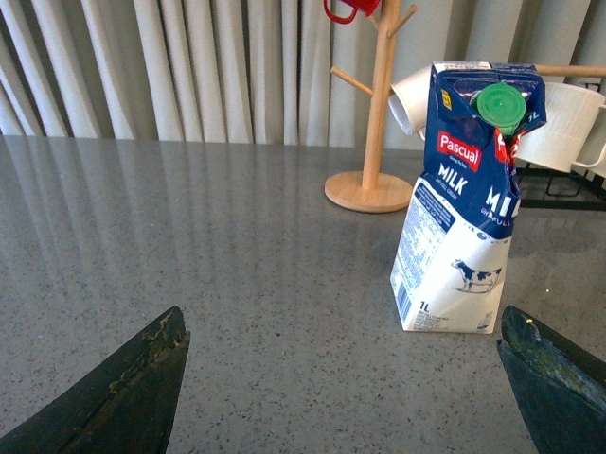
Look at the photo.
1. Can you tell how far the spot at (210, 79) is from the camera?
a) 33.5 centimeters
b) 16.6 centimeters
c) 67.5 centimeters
c
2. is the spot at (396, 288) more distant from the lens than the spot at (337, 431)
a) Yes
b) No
a
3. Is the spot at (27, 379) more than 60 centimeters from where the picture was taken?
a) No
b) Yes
a
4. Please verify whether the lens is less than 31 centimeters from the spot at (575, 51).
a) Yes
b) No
b
